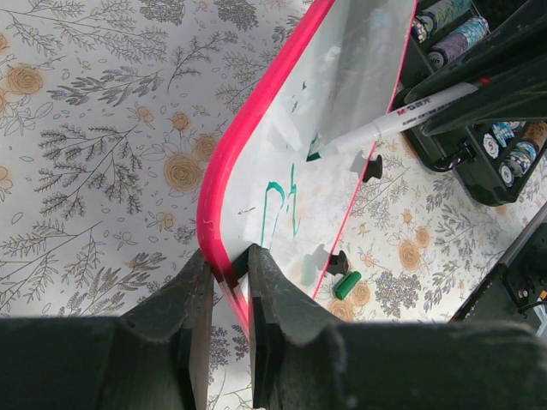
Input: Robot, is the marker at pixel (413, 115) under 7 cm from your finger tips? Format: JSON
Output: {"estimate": false}
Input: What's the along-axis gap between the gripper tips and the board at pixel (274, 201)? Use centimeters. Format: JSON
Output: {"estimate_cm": 2.1}
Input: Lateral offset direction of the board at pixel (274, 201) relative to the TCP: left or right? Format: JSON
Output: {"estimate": "right"}
